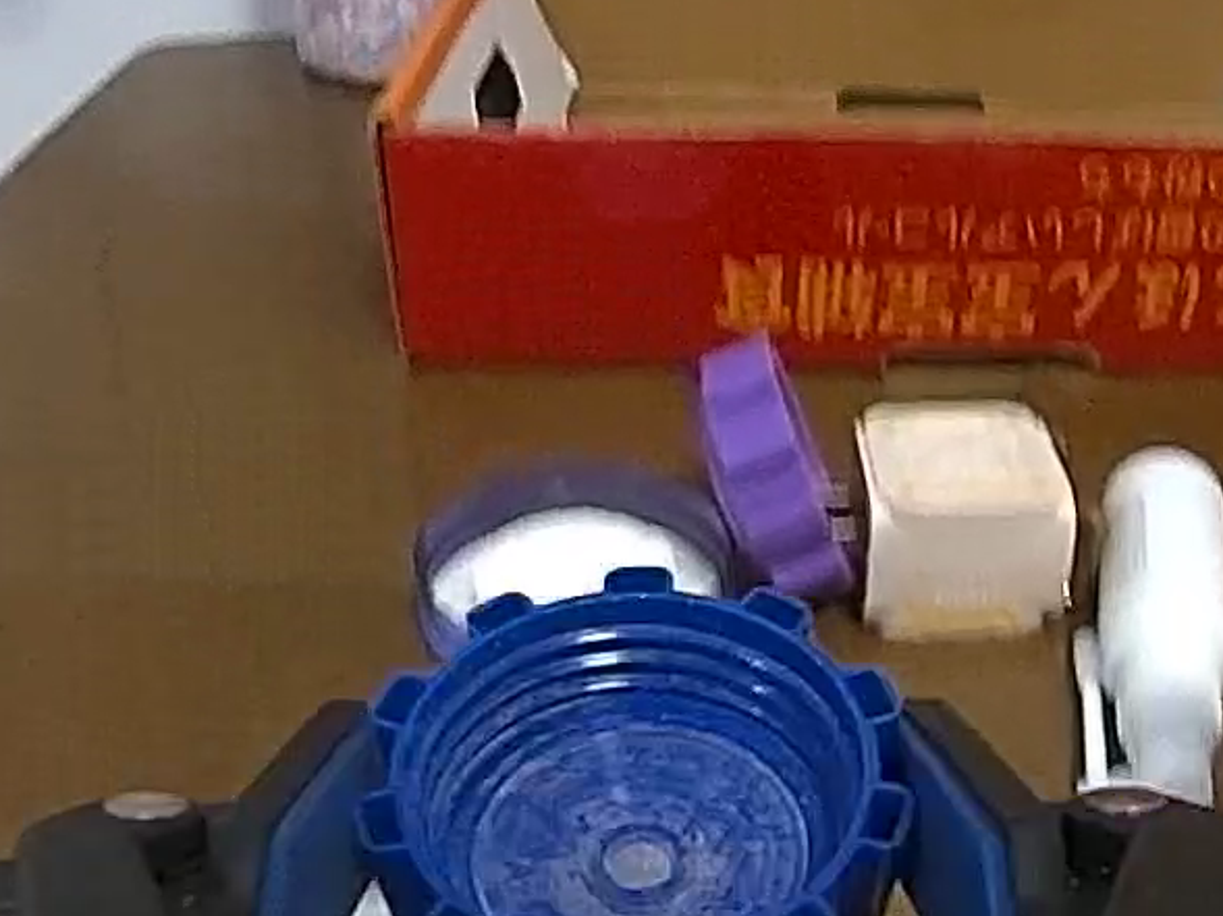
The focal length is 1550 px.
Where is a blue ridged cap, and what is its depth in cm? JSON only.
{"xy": [632, 809], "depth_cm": 14.7}
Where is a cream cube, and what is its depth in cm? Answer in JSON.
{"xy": [964, 518], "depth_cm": 30.8}
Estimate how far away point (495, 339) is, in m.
0.425
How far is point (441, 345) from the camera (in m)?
0.427
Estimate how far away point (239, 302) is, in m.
0.474
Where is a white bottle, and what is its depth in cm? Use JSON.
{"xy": [1165, 611], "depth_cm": 28.5}
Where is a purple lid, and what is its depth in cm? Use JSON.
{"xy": [767, 470], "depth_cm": 30.4}
